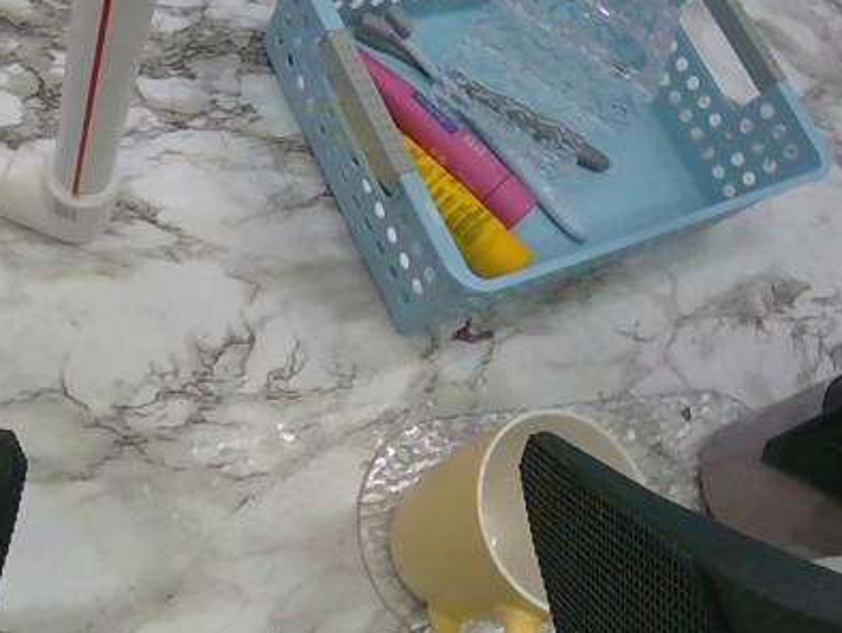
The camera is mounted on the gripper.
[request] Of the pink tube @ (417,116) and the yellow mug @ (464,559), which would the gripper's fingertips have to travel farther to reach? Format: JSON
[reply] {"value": "pink tube"}
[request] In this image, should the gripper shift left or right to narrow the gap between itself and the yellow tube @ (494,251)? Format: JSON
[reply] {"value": "right"}
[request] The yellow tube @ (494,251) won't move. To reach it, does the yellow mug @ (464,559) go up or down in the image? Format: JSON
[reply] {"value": "up"}
